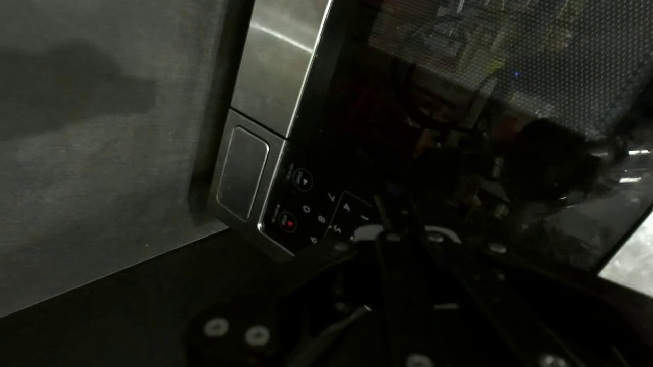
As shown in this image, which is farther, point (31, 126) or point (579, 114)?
point (31, 126)

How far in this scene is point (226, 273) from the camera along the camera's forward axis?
0.374 meters

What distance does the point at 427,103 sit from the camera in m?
0.220

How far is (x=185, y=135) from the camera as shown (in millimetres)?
304

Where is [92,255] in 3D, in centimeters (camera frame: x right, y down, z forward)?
(-18.0, 5.5, 28.9)

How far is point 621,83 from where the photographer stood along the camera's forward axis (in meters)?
0.172

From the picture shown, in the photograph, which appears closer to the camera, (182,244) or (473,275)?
(473,275)

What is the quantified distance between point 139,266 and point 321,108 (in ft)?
0.733

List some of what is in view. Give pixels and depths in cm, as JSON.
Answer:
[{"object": "start button", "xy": [302, 179], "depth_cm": 27.6}, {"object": "rectangular button", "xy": [243, 173], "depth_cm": 30.1}, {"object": "red-marked stop button", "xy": [286, 221], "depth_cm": 29.1}]

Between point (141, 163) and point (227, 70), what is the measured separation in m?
0.100

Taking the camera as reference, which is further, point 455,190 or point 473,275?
point 455,190

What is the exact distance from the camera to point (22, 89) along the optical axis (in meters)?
0.191

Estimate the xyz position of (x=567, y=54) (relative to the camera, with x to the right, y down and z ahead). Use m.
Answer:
(0.116, -0.063, 0.181)

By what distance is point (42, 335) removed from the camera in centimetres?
25.3

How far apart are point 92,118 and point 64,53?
43 millimetres

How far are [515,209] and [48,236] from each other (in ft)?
0.951

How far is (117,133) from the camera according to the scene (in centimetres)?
25.0

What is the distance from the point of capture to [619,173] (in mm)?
177
